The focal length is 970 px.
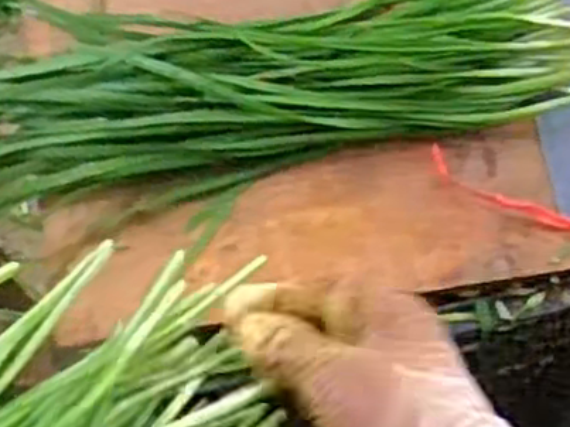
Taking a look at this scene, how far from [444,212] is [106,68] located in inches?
8.91

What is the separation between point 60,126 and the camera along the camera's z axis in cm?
61.0

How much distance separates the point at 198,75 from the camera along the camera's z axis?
604 mm

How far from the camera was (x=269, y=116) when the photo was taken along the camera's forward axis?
0.60m

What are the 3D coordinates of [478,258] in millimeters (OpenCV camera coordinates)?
(113, 26, 576)

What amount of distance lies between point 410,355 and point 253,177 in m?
0.26

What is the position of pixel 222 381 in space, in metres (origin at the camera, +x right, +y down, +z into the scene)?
(-0.027, 0.072, 0.414)

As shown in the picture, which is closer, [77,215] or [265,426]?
[265,426]

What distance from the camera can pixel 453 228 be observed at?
57.9 cm

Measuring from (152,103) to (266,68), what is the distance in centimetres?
7.4

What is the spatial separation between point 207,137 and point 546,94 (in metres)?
0.21

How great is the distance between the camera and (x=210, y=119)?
23.73 inches

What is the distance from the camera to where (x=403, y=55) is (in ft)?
1.97

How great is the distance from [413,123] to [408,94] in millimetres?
19

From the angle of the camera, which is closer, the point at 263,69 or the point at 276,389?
the point at 276,389

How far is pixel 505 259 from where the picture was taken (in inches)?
22.90

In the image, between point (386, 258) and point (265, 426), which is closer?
point (265, 426)

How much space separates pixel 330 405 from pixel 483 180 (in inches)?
11.19

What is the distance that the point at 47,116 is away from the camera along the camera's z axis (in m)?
0.61

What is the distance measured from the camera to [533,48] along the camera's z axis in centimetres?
60.3

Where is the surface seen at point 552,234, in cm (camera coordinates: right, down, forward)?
(16.0, 1.3, 59.2)
